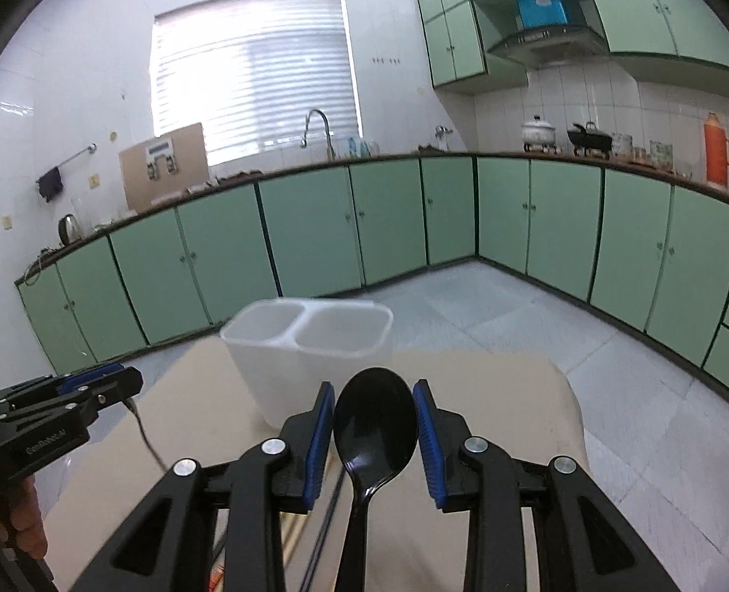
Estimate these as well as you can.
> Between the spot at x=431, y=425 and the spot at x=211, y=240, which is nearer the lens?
spot at x=431, y=425
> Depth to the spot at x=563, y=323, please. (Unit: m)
1.20
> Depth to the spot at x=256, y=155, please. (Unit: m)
1.76
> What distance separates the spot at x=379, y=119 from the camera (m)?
1.96
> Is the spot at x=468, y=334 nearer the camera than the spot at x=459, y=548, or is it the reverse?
spot at x=459, y=548
